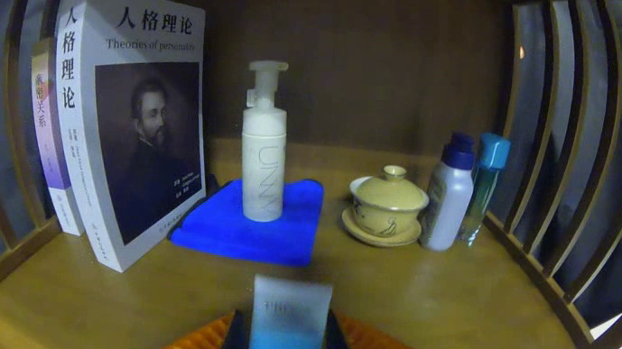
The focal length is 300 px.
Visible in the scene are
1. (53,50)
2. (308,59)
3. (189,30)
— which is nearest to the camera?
(53,50)

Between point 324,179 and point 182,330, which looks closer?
point 182,330

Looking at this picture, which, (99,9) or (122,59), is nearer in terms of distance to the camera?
(99,9)

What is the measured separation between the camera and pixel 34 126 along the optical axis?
0.620ft

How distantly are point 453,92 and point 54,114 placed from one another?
1.495ft

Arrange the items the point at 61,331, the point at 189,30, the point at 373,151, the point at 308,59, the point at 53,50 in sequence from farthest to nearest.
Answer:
the point at 373,151, the point at 308,59, the point at 189,30, the point at 53,50, the point at 61,331

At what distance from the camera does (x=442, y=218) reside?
27.5cm

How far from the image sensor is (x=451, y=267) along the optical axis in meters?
0.26

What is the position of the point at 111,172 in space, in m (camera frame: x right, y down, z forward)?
(-0.153, -0.004, 0.191)

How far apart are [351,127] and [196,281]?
0.905ft

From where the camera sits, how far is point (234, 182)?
37.6 centimetres

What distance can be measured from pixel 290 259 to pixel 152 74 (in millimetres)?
223

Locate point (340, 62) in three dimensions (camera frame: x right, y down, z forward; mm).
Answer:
(39, -159, 342)

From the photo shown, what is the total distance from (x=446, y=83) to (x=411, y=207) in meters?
0.21

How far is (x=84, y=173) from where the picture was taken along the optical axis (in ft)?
0.56

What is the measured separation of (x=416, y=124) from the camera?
1.213 feet

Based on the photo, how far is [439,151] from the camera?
1.257ft

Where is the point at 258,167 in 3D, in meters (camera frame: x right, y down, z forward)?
(-0.050, -0.008, 0.279)

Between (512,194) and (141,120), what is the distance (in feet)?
1.38

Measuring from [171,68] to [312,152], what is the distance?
0.22 m

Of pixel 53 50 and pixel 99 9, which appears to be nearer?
pixel 99 9

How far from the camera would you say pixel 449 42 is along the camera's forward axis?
1.052 feet

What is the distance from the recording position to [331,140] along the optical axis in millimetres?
383
